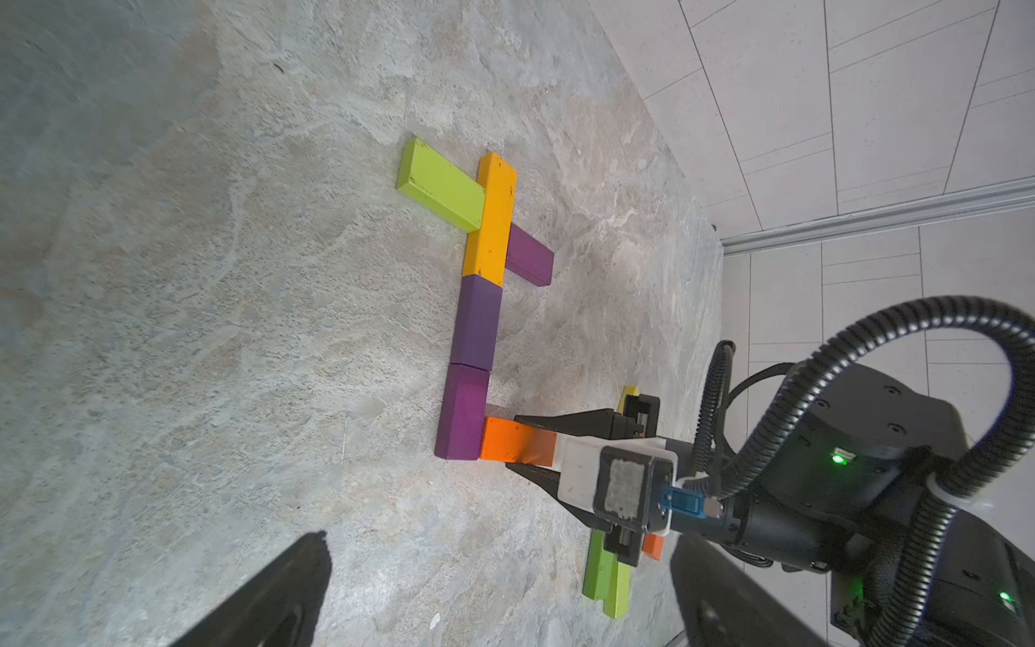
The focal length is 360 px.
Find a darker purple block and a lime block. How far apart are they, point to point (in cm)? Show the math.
Darker purple block: at (476, 322), depth ~ 25.2 cm
Lime block: at (439, 190), depth ~ 23.1 cm
Gap in the image plane ~ 8.1 cm
Depth gap = 25.2 - 23.1 = 2.1 cm
Distance = sqrt(gap in the image plane**2 + depth gap**2) = sqrt(8.1**2 + 2.1**2) = 8.4 cm
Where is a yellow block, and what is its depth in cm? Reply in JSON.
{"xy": [492, 217], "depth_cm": 26.4}
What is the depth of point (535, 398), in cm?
31.6
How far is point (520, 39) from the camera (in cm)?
31.4
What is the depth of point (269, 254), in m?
0.174
